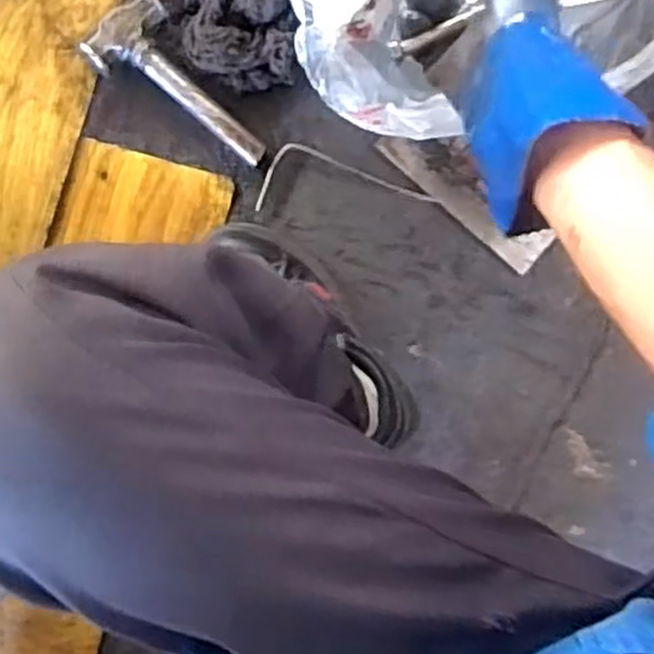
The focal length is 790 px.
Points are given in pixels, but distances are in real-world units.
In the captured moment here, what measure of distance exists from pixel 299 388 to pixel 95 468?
0.156m

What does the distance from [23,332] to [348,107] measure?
1.672 feet

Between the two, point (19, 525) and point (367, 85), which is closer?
point (19, 525)

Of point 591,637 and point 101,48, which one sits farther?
point 101,48

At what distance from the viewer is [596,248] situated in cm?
46.4

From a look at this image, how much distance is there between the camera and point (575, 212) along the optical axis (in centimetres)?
47.2

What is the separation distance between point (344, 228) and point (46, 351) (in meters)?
0.527

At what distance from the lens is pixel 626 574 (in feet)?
1.549

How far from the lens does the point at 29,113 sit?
0.810 meters

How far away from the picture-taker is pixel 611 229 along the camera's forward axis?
45.2 cm

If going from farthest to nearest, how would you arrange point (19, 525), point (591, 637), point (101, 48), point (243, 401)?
1. point (101, 48)
2. point (591, 637)
3. point (243, 401)
4. point (19, 525)

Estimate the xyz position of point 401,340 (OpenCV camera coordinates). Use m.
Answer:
(0.073, 0.011, 0.825)

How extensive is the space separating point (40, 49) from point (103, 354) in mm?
614

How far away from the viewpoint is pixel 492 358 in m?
0.829

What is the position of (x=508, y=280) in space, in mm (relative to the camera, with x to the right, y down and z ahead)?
(176, -49, 819)

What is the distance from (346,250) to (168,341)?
476mm

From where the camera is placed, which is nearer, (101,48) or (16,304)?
(16,304)

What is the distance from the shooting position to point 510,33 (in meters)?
0.512

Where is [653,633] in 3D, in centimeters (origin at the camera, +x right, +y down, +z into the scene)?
(15.2, 14.3, 42.2)

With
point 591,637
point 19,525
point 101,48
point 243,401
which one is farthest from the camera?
point 101,48

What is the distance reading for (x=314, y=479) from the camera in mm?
356

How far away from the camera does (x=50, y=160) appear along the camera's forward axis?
81.4 cm

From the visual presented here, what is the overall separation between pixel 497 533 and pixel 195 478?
17.3 centimetres
